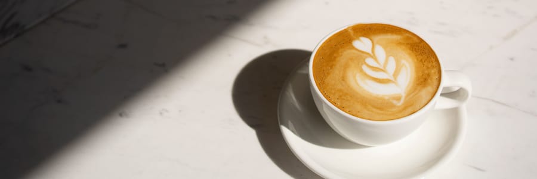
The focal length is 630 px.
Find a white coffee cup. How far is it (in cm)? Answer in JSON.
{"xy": [389, 126], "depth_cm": 43.9}
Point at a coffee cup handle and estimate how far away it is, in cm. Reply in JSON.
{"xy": [454, 90], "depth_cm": 47.7}
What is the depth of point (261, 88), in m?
0.556
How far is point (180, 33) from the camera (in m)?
0.609
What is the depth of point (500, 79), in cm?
54.3
